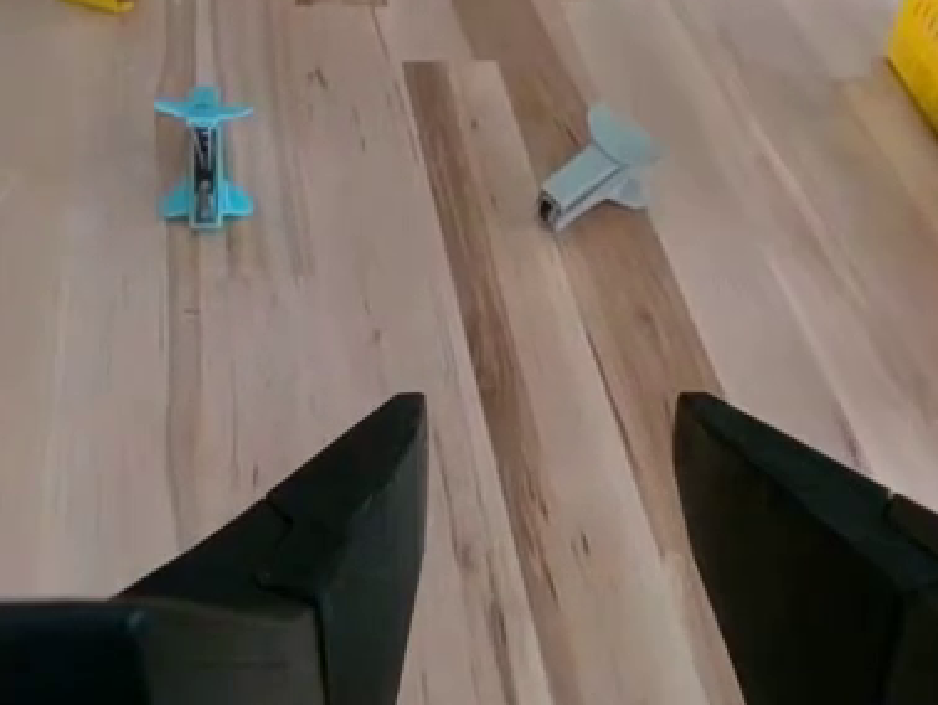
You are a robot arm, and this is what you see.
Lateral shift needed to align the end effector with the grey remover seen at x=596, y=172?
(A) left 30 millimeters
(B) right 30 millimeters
B
